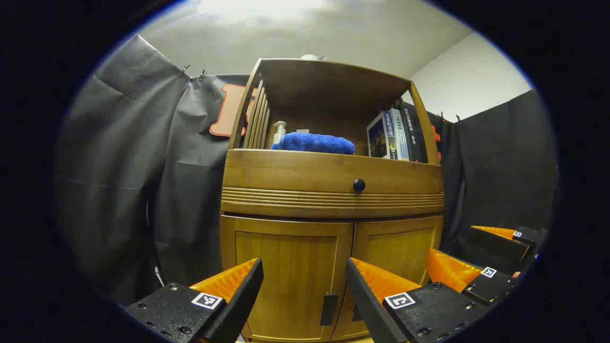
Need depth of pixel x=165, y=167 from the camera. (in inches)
Somewhere near 19.5 in.

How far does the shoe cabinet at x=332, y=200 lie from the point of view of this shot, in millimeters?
Somewhere near 313 mm.

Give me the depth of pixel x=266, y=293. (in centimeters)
It's 27.0 cm away.

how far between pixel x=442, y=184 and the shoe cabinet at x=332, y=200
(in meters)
0.314 m or so.

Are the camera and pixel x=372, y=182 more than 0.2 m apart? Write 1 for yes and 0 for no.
1

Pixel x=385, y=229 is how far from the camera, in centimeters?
I'd say 30.7 cm.

